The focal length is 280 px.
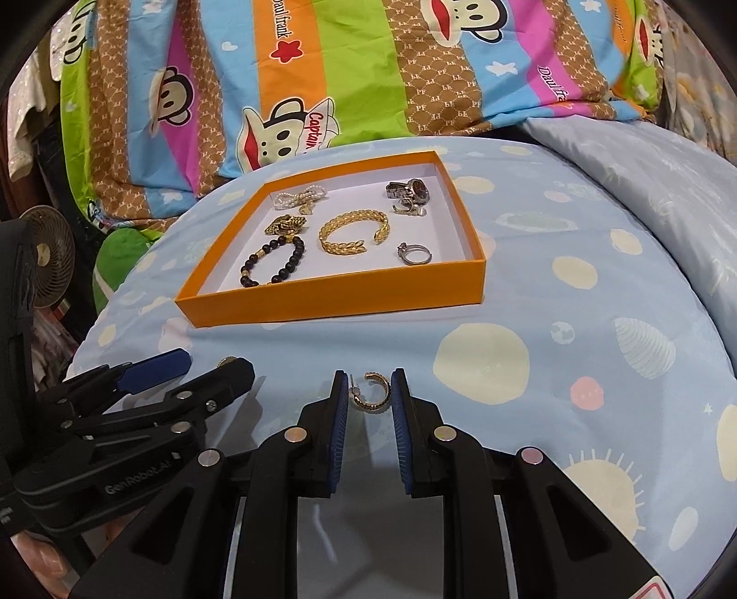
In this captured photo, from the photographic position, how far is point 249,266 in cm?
22.9

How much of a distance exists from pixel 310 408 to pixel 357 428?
37 millimetres

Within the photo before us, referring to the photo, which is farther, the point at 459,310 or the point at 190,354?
the point at 190,354

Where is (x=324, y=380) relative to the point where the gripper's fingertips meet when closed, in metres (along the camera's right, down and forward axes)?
(-0.025, 0.000, 0.014)

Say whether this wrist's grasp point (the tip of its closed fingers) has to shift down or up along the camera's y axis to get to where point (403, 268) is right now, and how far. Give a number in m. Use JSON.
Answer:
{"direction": "up", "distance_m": 0.058}

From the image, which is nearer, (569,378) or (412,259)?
(569,378)

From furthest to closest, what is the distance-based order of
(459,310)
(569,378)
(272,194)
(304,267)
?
1. (272,194)
2. (304,267)
3. (459,310)
4. (569,378)

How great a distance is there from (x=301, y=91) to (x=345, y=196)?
0.340 meters

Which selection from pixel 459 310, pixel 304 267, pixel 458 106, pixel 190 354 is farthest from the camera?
pixel 458 106

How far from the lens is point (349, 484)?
106 mm

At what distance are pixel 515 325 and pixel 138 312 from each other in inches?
13.56

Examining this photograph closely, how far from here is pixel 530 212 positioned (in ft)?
0.701

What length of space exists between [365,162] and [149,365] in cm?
28.4

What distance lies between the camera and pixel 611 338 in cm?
11.8

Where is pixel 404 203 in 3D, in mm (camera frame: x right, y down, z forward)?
(32, -99, 251)

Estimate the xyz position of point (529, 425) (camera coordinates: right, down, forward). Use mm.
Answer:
(70, 51, 104)

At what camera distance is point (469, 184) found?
265 millimetres

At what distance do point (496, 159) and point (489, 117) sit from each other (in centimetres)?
16.3

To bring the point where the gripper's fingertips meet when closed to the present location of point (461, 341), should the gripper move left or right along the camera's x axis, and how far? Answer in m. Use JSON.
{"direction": "right", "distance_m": 0.046}

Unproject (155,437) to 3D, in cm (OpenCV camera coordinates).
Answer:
(-7.1, 4.2, 6.7)

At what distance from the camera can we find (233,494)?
2.41 inches

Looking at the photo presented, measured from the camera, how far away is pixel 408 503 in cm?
9.6

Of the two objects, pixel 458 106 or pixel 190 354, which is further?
pixel 458 106

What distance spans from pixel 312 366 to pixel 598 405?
15.1cm

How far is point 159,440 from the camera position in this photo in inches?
2.62

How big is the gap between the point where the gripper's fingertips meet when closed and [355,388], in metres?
0.011

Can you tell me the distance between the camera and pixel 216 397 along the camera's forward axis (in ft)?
0.363
